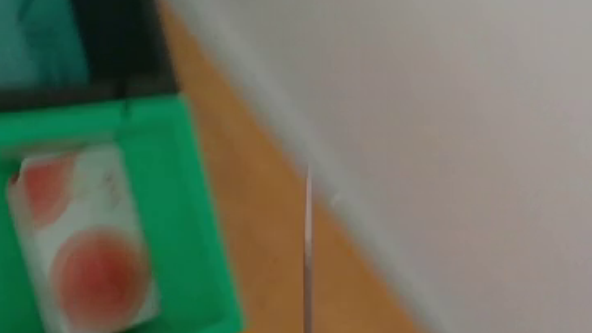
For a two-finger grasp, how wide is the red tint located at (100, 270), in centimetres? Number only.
4.9
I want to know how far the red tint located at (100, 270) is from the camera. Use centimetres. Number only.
32.2
